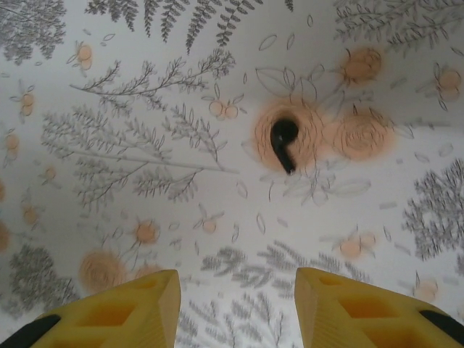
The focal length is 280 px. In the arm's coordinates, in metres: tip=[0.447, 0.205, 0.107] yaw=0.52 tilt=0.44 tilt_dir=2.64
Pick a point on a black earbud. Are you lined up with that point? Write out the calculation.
Black earbud: pixel (284, 130)
Going straight down, the gripper lands at: (269, 220)
Error right in the image ≈ 0.010 m
Error up in the image ≈ 0.055 m
Image right, in the arm's axes = (cos(yaw), sin(yaw)) = (cos(0.52), sin(0.52)) = (0.868, 0.497)
Image up, in the arm's axes = (-sin(yaw), cos(yaw)) = (-0.497, 0.868)
Move = error right × image right + error up × image up = 0.010 × (0.868, 0.497) + 0.055 × (-0.497, 0.868) = (-0.019, 0.053) m
Goal = tip + move = (0.447, 0.205) + (-0.019, 0.053) = (0.428, 0.258) m
Distance to move = √((-0.019)² + 0.053²) = 0.056 m
Lined up (within 0.02 m)? 0.056 ≥ 0.02, so no
